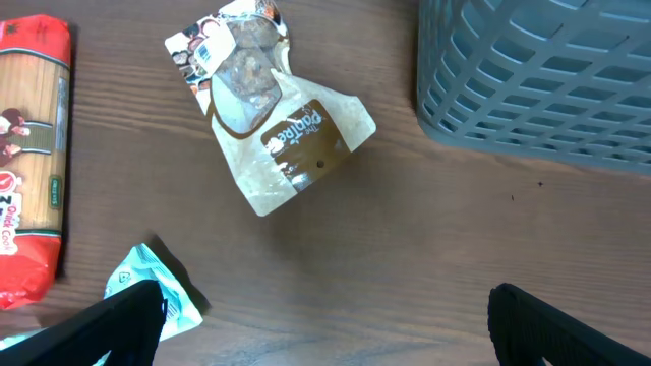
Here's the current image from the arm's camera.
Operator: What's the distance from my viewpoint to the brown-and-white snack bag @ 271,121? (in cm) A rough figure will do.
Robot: 32 cm
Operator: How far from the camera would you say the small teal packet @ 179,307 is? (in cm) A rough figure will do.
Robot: 27 cm
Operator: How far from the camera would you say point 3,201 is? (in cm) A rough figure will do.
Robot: 28 cm
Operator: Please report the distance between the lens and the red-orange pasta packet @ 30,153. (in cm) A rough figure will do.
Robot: 30 cm
